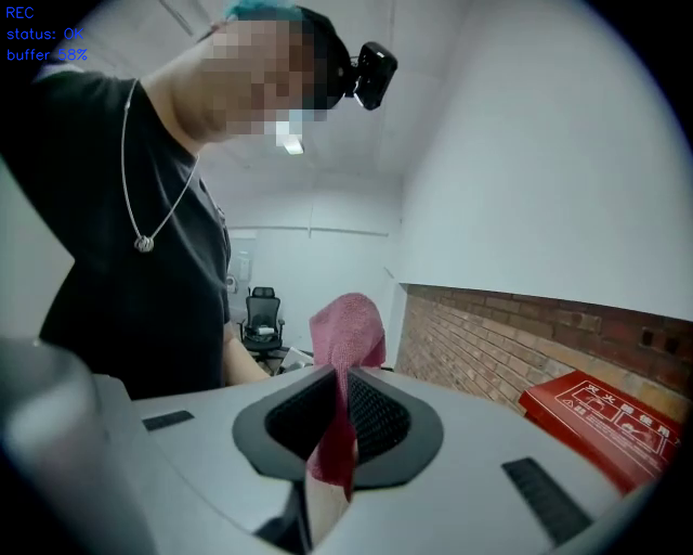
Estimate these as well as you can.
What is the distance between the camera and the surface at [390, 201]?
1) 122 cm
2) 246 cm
2
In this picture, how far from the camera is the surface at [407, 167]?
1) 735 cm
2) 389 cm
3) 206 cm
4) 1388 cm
3
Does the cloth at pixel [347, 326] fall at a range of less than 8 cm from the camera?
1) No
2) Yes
1
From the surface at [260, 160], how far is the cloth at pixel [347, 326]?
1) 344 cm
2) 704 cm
1
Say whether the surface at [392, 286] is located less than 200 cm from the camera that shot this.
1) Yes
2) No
2
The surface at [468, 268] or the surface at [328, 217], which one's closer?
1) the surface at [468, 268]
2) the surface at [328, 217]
1
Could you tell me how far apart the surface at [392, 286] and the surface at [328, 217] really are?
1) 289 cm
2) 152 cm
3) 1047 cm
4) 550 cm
2
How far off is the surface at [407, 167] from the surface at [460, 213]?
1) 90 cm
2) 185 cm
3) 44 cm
2
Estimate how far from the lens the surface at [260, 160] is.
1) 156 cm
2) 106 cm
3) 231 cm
3
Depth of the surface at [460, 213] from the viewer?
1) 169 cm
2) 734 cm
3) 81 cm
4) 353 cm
3
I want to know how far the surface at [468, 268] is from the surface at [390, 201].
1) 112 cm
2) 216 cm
2
